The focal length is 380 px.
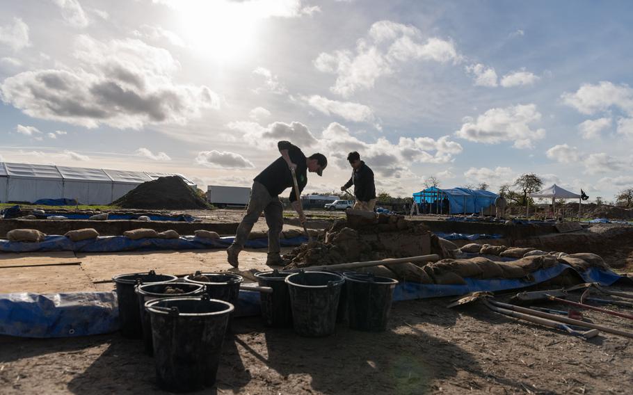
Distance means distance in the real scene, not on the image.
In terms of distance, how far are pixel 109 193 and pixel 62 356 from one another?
33.6 m

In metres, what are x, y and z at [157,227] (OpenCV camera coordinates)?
(-3.89, 0.74, 9.34)

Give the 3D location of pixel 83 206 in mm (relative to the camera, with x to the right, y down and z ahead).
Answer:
(-13754, 553, 22516)

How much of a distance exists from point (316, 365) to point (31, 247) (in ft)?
18.3

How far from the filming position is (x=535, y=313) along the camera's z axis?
368 cm

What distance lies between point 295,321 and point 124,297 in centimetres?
120

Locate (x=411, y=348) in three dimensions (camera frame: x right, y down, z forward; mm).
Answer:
(683, 1089, 2750)

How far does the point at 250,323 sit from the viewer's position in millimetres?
3107

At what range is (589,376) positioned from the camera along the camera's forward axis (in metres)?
2.48

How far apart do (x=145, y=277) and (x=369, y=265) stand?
210cm

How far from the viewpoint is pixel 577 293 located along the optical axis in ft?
17.6

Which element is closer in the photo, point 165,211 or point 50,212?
point 50,212

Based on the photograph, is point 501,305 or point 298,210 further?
point 298,210

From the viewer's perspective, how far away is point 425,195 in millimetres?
31953

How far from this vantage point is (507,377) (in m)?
2.37

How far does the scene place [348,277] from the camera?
10.8 feet

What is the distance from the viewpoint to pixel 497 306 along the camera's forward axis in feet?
13.4

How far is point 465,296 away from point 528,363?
1523 millimetres

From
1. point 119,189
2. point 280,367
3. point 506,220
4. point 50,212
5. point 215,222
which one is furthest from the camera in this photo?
point 119,189

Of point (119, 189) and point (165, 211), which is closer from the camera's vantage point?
point (165, 211)

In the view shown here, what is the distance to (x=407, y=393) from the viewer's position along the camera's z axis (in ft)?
6.78

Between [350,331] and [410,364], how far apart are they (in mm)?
687

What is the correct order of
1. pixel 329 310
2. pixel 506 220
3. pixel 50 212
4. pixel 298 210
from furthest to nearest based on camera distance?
1. pixel 506 220
2. pixel 50 212
3. pixel 298 210
4. pixel 329 310
